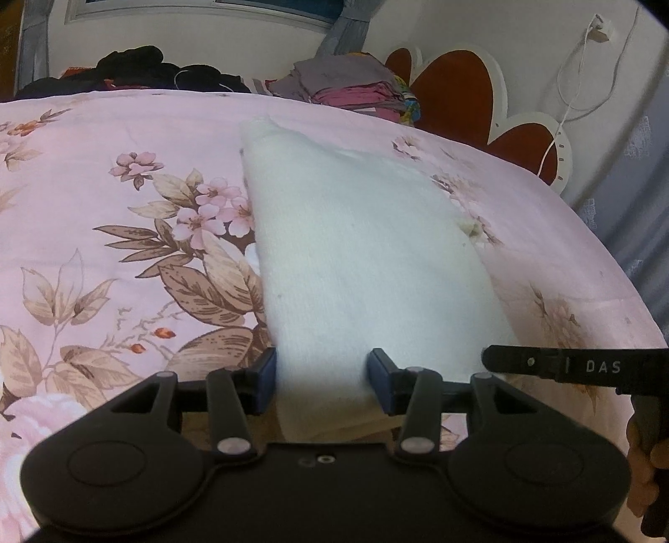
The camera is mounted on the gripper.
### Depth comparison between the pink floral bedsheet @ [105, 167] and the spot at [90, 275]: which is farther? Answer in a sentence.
Of the pink floral bedsheet @ [105, 167] and the spot at [90, 275], the more distant from the viewpoint is the pink floral bedsheet @ [105, 167].

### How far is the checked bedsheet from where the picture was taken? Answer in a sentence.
I can't see the checked bedsheet here.

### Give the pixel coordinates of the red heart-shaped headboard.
[456, 92]

